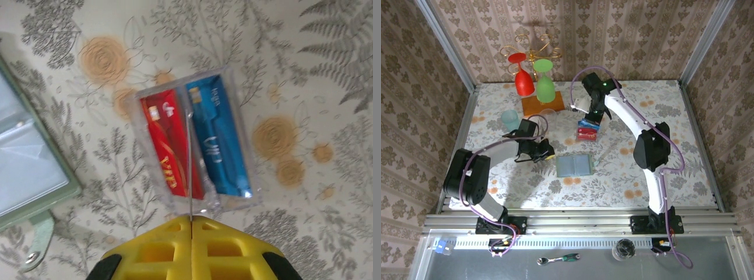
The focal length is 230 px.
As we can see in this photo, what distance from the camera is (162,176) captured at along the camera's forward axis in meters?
0.22

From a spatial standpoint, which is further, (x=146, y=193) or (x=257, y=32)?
(x=146, y=193)

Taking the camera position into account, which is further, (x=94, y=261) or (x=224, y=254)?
(x=94, y=261)

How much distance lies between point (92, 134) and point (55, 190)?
2.49 inches

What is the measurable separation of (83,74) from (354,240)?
336mm

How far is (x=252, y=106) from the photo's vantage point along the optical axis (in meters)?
0.22

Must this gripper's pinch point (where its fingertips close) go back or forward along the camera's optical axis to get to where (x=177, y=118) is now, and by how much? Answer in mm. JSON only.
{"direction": "forward", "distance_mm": 71}

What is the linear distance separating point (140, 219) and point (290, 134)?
0.565 ft

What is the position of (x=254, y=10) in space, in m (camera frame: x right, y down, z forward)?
(0.058, -0.114, 0.198)

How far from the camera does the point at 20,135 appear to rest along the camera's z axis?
193mm

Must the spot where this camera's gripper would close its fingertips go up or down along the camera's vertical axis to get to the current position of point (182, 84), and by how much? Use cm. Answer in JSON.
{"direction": "up", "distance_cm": 7.4}

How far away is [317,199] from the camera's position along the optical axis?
243mm

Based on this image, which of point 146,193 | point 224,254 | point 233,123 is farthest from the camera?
point 146,193

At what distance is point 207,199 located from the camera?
180mm

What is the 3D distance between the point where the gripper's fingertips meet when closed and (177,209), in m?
0.14

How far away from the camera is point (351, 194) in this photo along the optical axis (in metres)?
0.25

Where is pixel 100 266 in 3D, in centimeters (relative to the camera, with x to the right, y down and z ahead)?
(-2.3, 3.3, 5.8)

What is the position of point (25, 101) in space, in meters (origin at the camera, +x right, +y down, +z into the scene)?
(-0.142, -0.033, 0.196)

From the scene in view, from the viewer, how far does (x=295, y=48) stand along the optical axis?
0.21m

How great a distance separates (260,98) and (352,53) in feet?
0.32

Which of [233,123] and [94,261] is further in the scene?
[94,261]

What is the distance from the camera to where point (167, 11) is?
192 mm

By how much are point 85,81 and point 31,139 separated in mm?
68

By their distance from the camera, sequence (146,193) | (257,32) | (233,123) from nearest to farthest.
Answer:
1. (233,123)
2. (257,32)
3. (146,193)

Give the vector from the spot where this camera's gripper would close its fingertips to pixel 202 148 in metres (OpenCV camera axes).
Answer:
(0.010, -0.029, 0.085)

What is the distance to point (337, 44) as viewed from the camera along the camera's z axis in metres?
0.21

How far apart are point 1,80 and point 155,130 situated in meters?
0.14
